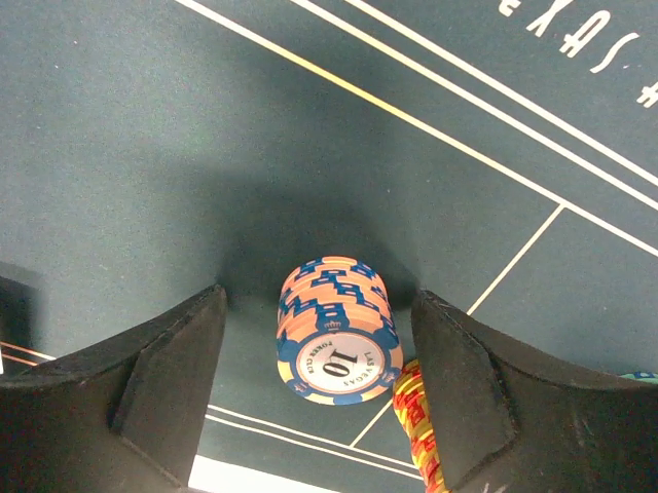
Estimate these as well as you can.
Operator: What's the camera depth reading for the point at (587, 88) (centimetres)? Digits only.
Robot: 11.4
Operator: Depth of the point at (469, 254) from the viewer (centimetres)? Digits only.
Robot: 14.3
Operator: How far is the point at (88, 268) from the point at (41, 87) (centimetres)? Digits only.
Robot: 6.2
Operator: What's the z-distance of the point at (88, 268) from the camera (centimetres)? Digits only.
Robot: 14.5
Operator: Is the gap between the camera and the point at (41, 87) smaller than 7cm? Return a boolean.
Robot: False
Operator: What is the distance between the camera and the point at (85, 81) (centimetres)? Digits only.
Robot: 11.2
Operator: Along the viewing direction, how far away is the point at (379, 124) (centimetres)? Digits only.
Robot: 11.9
